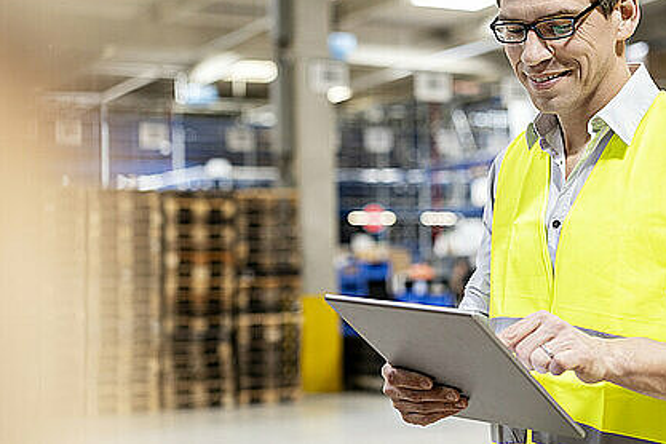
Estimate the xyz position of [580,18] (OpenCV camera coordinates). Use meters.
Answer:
(0.35, -0.28, 1.42)

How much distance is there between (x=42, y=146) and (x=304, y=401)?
27.4ft

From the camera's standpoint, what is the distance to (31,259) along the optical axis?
1804 millimetres

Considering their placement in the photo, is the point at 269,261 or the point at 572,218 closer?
the point at 572,218

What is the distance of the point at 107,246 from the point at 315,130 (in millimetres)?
8141

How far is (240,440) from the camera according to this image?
25.6 feet

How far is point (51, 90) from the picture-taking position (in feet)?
6.08

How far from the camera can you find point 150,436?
22.0ft

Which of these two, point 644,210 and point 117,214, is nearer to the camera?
point 644,210

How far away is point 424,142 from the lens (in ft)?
47.5

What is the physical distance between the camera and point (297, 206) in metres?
10.4

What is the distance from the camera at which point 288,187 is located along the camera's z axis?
10.6 meters

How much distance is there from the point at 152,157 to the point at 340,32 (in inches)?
179

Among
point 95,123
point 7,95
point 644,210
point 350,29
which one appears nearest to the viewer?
point 644,210

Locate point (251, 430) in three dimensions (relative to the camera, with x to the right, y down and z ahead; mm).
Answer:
(-639, 1642, 8217)

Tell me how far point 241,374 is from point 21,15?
7.93m

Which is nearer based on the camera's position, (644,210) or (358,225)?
(644,210)

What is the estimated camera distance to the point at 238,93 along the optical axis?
569 inches

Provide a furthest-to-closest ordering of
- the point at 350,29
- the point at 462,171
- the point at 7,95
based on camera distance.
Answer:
the point at 462,171, the point at 350,29, the point at 7,95

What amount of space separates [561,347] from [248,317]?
8599mm

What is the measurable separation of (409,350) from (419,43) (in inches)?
481

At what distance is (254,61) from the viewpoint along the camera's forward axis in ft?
38.2

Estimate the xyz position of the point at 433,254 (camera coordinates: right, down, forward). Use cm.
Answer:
(140, 46, 1430)
